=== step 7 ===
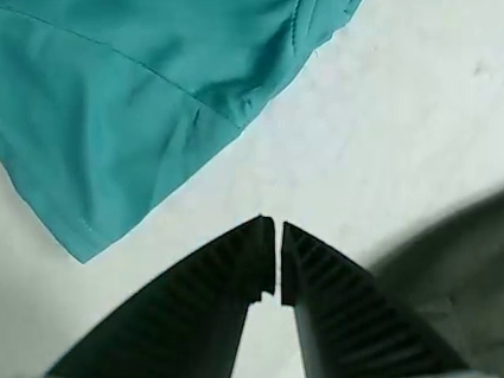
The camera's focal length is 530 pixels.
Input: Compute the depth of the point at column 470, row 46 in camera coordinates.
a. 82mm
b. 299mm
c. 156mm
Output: b. 299mm
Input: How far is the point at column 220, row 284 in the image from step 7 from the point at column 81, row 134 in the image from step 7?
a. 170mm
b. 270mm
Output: a. 170mm
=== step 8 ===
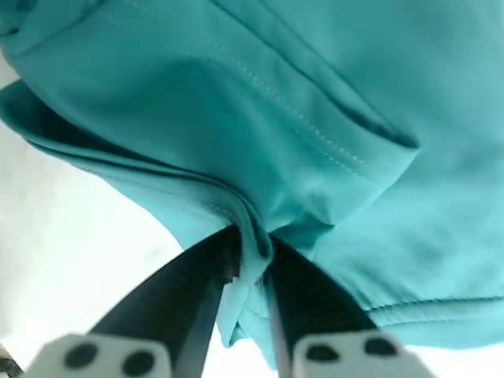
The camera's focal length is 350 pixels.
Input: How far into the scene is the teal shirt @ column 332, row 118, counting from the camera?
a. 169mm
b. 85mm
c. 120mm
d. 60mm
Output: c. 120mm
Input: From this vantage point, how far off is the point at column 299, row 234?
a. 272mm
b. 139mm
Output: b. 139mm
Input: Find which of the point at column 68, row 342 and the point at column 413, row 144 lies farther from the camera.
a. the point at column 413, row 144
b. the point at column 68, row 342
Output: a. the point at column 413, row 144
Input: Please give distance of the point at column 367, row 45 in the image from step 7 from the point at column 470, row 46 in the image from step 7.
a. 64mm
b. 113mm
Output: a. 64mm
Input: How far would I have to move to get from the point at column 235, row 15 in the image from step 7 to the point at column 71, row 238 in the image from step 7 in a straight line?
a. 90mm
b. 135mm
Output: b. 135mm
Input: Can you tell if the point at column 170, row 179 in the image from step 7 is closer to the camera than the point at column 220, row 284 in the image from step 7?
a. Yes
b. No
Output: b. No
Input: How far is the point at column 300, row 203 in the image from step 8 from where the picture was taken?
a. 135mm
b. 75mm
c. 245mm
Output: a. 135mm
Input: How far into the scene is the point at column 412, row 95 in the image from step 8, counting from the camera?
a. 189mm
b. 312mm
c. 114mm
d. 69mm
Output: c. 114mm
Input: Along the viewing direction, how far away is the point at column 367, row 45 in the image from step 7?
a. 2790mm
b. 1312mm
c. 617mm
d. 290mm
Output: d. 290mm
